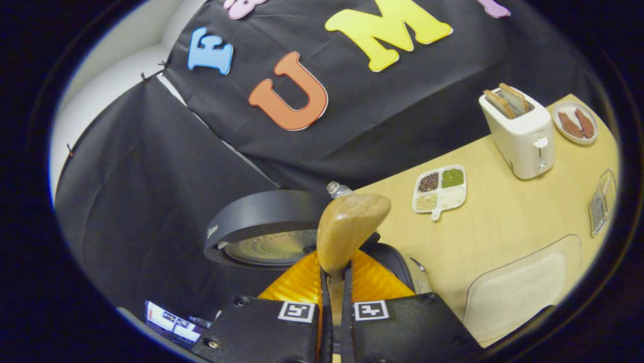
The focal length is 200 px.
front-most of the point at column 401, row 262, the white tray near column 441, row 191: point at column 401, row 262
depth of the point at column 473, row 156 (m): 0.447
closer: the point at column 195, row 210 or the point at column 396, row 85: point at column 396, row 85
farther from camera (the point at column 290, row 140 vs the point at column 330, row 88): point at column 290, row 140
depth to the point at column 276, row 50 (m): 0.560
